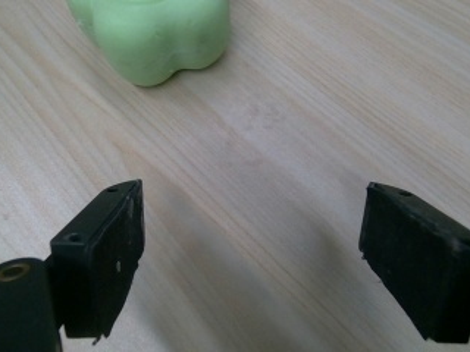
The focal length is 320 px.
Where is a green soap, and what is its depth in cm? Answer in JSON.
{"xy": [157, 37], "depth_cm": 11.3}
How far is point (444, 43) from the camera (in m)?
0.141
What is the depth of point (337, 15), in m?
0.148
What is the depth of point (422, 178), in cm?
12.4
